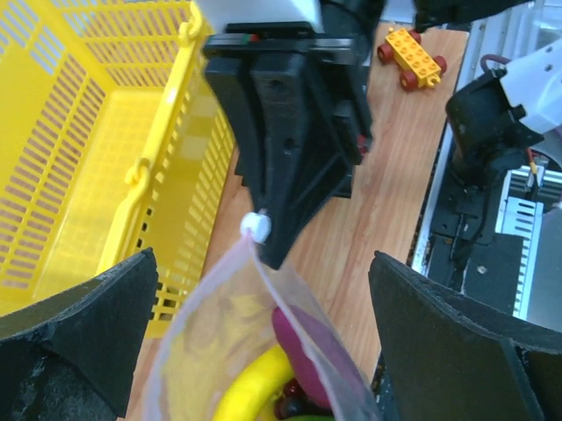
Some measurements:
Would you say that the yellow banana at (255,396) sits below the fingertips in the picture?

Yes.

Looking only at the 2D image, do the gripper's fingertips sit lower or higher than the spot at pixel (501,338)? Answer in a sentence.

In the 2D image, the gripper's fingertips appear higher than the spot at pixel (501,338).

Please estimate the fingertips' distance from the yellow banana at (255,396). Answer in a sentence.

The gap from the gripper tips to the yellow banana at (255,396) is around 201 mm.

